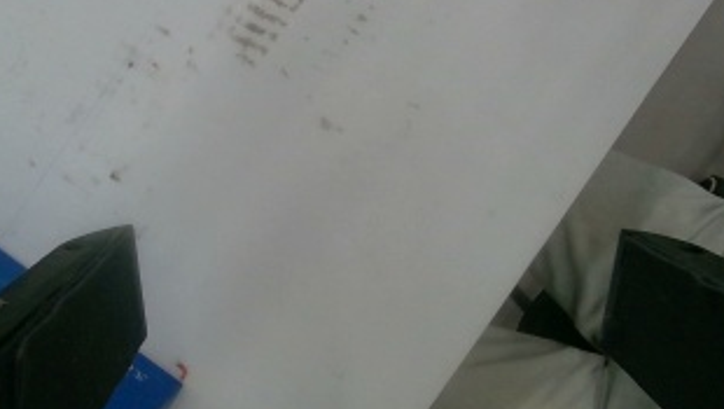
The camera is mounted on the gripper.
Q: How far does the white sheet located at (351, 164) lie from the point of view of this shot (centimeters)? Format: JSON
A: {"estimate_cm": 33.6}
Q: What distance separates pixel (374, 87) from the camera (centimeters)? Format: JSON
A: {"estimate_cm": 34.0}
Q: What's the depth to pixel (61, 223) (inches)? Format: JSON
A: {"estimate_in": 12.7}
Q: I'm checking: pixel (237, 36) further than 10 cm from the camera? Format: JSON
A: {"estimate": true}
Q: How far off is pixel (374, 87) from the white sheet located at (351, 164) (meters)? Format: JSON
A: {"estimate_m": 0.054}
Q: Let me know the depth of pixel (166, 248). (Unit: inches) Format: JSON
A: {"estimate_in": 12.8}
